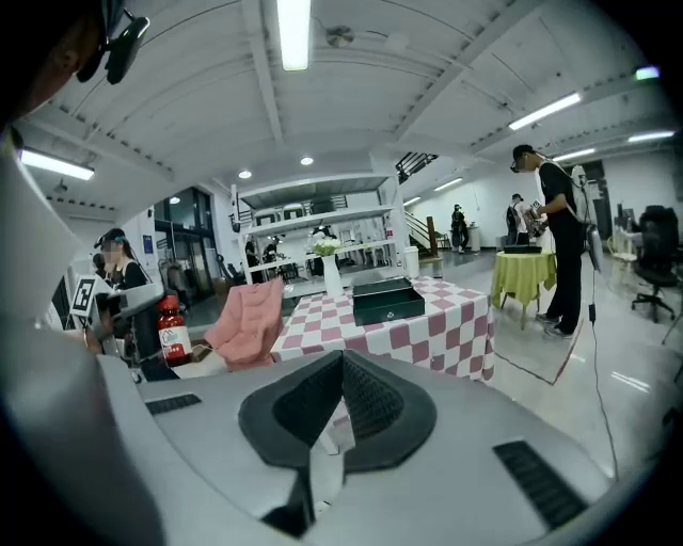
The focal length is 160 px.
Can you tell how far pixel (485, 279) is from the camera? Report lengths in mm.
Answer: 2536 millimeters
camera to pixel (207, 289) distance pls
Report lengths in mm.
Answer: 5139 millimeters
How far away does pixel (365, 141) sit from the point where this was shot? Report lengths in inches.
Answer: 89.2 inches
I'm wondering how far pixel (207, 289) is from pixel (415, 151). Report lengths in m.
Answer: 7.754 meters
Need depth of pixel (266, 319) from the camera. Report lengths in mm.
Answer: 1244 millimeters
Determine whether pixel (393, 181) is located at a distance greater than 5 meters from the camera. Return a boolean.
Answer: false
